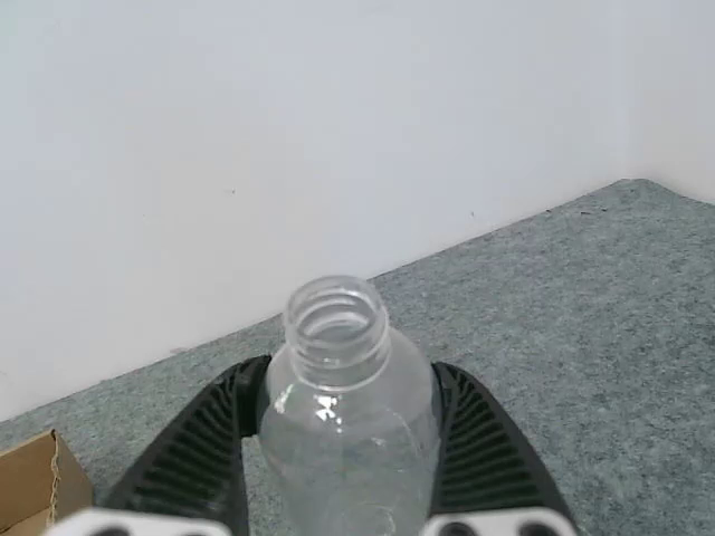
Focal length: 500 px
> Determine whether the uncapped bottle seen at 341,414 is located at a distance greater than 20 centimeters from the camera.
No.
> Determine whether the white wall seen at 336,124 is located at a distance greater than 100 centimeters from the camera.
No.
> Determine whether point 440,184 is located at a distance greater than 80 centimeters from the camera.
No.
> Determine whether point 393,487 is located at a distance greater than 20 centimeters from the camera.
No.
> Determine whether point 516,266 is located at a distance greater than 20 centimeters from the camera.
Yes.
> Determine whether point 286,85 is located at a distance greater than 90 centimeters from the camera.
No.
